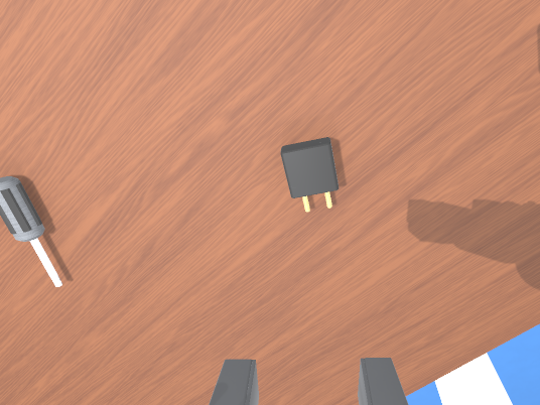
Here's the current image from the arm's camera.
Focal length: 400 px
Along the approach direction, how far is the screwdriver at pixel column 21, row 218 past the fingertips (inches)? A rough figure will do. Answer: 8
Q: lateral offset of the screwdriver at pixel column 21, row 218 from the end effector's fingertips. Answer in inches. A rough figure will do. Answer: 9 to the left
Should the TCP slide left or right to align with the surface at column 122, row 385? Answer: left
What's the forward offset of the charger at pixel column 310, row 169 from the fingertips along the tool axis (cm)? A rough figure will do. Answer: 20
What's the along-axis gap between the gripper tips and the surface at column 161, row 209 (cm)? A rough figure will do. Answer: 23
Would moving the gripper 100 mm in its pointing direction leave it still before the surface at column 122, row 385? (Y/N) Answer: Y
